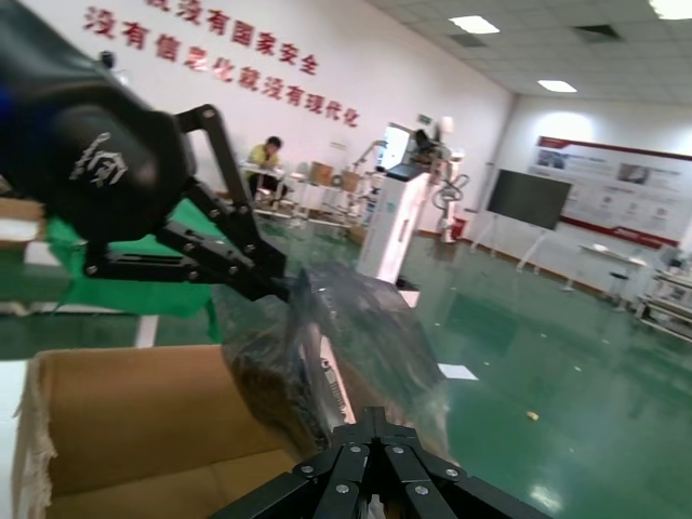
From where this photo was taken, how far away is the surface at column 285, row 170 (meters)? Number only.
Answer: 6.41
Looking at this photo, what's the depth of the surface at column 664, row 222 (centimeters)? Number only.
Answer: 605
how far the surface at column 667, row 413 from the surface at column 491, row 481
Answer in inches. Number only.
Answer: 84
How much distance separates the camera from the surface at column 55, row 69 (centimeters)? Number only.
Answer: 19
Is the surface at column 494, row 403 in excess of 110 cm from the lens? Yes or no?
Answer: Yes.
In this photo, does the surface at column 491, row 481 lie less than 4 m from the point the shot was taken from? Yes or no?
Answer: Yes.
